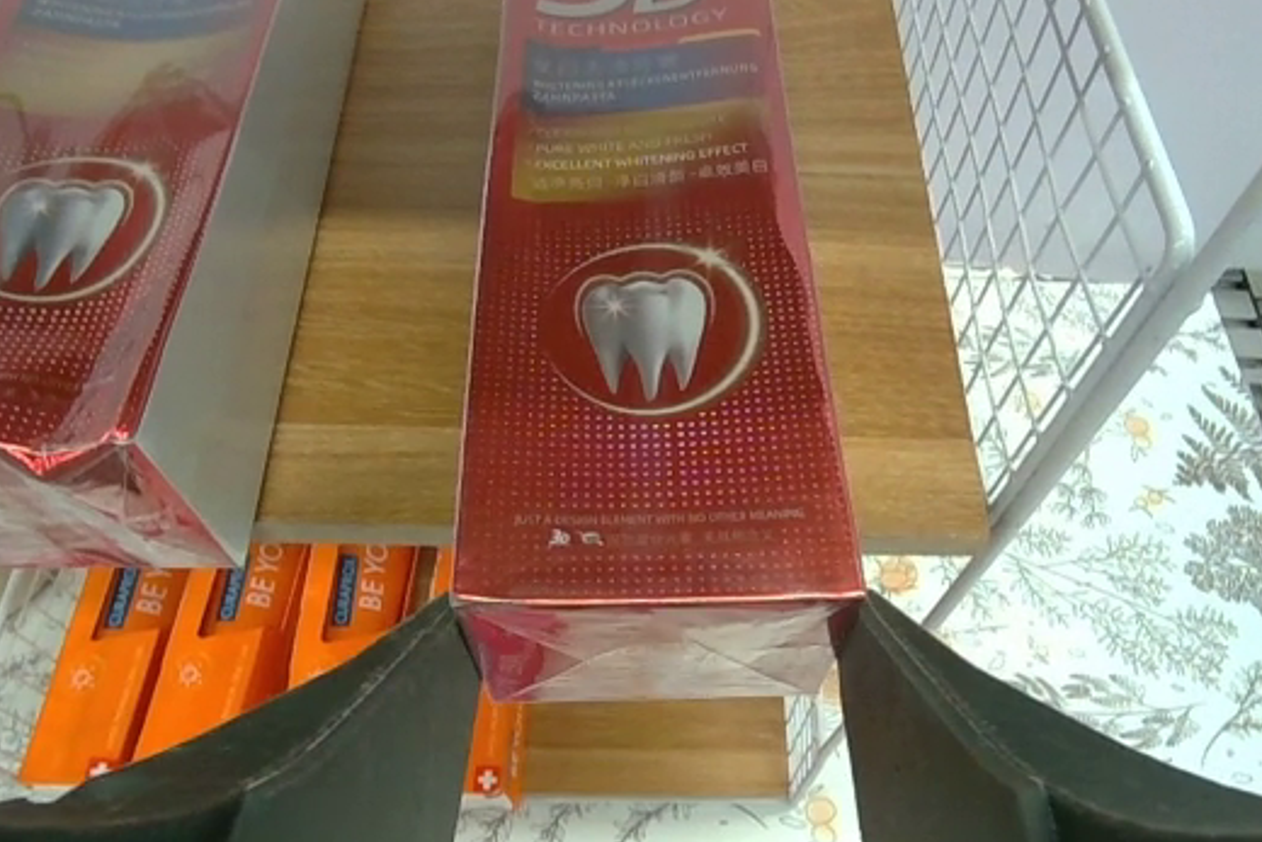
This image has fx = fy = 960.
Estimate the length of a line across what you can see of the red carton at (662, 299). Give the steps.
Physical size ≈ 5.4 cm
Edges: (476, 299), (814, 299)
Size in the image = 814 - 476 = 338 px
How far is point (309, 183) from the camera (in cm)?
20.5
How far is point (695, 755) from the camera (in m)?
0.40
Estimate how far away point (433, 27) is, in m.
0.25
